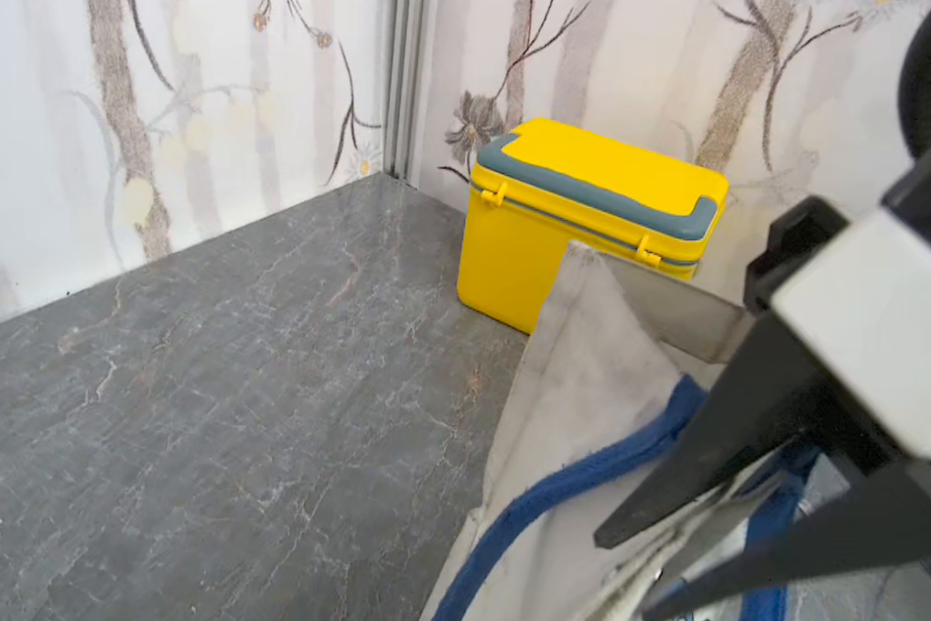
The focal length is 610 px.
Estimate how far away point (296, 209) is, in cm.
73.3
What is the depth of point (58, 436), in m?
0.438
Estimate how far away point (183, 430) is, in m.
0.454
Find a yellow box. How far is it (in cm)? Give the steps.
Position in the image: (559, 183)
Opposite edges: (469, 203), (692, 274)
Size in the image = √((692 - 469)² + (274 - 203)²) = 234 px
True size ≈ 19.1 cm
Depth = focal length × true size / size in the image = 610 × 19.1 / 234 = 49.8 cm
